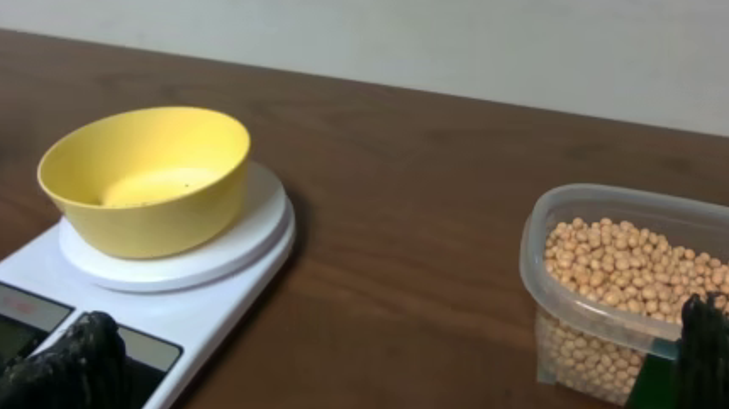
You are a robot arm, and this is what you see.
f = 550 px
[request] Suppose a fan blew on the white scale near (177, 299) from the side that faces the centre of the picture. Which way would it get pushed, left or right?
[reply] Left
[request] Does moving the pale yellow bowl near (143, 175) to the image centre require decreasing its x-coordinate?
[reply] No
